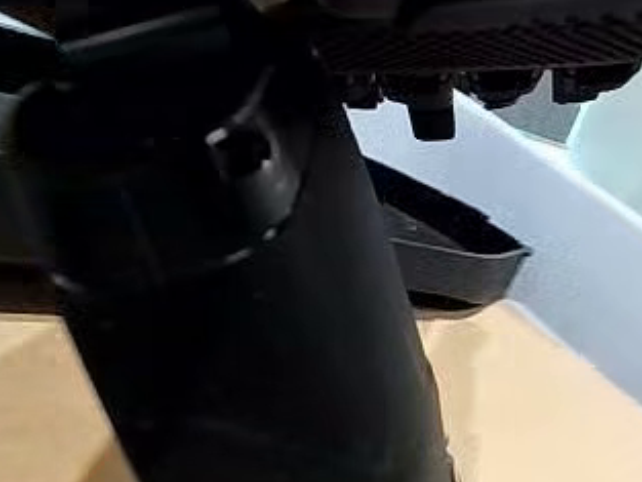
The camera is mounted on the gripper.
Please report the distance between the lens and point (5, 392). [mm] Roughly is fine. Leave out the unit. 159
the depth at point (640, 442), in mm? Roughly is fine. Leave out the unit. 209
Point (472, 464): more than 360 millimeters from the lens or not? No.
